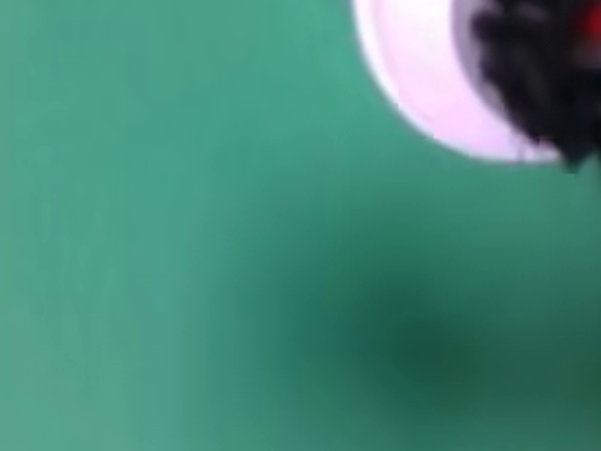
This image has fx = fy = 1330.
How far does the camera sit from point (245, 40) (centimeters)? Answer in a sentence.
Point (245, 40) is at a depth of 28.0 cm.
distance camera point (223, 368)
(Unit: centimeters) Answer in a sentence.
Relative to the camera, point (223, 368) sits at a depth of 30.1 cm.
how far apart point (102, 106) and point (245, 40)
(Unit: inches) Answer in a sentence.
The distance from point (102, 106) to point (245, 40) is 1.3 in.
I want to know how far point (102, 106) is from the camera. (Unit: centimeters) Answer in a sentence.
The distance from the camera to point (102, 106) is 28.2 cm.
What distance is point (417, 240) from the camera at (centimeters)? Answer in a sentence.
The distance from the camera to point (417, 240) is 29.6 cm.
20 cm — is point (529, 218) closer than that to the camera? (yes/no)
No
